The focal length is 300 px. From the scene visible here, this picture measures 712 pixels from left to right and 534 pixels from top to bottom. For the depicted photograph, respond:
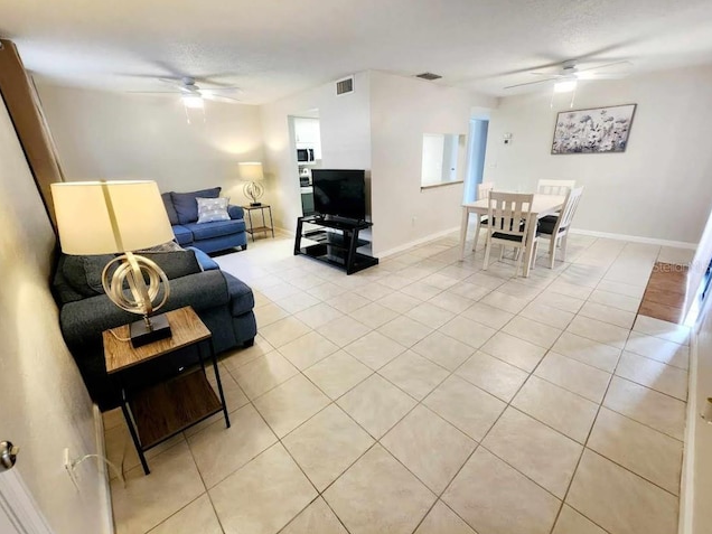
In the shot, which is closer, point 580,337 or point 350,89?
point 580,337

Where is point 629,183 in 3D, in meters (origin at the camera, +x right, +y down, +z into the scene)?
(4.00, -1.23, 4.44)

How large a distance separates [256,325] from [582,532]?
7.39ft

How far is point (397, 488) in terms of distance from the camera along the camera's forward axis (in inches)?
53.7

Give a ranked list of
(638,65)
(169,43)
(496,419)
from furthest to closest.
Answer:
(638,65) → (169,43) → (496,419)

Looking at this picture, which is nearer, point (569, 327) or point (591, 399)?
point (591, 399)

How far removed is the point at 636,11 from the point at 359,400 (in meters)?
3.24

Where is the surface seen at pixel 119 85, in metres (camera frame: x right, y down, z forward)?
(-2.92, -2.24, 3.73)

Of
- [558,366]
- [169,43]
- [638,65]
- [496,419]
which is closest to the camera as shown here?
[496,419]

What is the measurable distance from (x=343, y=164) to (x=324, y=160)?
41cm

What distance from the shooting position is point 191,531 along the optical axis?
4.04ft

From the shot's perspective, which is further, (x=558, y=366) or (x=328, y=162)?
(x=328, y=162)

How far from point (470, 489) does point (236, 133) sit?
5718mm

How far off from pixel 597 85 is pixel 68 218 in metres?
6.11

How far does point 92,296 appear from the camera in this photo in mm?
1758

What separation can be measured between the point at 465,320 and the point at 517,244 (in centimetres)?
138

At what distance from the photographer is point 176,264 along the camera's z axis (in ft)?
6.74

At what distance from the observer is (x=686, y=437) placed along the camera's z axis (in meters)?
1.53

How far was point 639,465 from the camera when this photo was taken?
1.43 m

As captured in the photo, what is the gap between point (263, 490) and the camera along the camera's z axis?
1371 millimetres

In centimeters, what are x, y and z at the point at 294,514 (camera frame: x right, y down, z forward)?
(-26, 104, 128)

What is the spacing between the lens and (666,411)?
1.71m

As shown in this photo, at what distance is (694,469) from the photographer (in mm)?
1291
